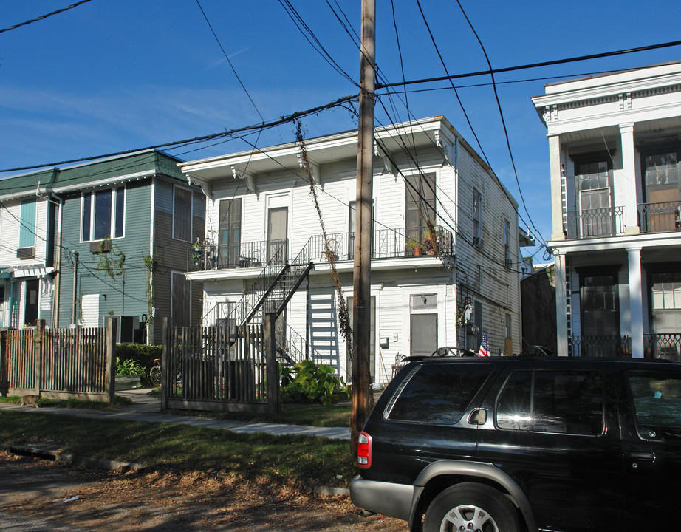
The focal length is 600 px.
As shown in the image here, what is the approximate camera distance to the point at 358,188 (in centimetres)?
829

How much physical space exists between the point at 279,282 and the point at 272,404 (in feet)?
23.6

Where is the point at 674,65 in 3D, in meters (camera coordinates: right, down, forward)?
(7.87, -4.72, 14.16)

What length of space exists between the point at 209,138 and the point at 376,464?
8.91 meters

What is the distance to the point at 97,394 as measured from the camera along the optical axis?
1395cm

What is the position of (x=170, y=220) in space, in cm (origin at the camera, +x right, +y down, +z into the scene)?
(-663, -177, 2342)

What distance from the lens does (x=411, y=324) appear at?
17750mm

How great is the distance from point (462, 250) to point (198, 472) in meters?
11.9

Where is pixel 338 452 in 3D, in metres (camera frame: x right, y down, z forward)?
(-0.03, 2.56, 8.26)

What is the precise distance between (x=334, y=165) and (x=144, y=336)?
9825 millimetres

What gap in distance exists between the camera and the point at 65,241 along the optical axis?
24.9m

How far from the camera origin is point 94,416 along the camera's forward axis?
12.3m

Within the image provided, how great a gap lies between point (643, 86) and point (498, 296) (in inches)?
377

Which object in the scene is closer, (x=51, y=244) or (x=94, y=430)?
(x=94, y=430)

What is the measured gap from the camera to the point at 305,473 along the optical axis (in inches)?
298

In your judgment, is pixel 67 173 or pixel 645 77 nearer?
pixel 645 77

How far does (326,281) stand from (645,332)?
913 centimetres

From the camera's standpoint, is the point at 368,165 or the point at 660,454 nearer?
the point at 660,454

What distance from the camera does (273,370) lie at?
11758mm

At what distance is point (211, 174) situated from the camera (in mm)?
21469

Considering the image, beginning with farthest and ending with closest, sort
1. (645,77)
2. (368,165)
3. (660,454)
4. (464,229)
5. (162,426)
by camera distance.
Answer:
(464,229), (645,77), (162,426), (368,165), (660,454)

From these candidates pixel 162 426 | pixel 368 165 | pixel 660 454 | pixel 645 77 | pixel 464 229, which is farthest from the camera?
pixel 464 229

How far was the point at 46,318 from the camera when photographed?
82.8ft
